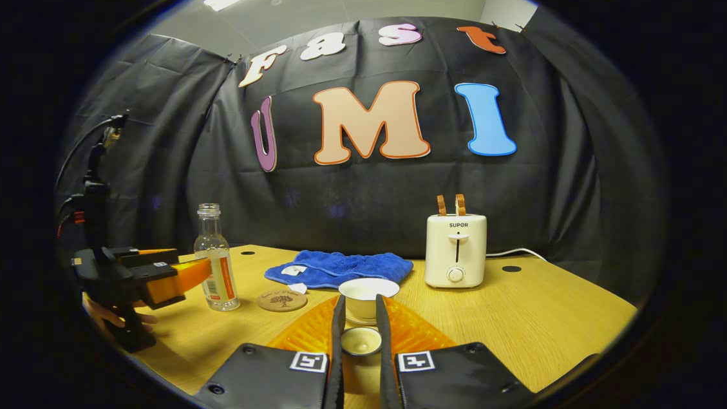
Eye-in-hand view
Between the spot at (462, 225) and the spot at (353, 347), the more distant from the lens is the spot at (462, 225).
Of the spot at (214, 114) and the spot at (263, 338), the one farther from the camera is the spot at (214, 114).
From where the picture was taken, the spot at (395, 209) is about 65 cm away.
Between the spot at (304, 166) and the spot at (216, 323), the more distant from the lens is the spot at (304, 166).
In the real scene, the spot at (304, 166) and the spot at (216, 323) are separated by 63 cm, point to point.
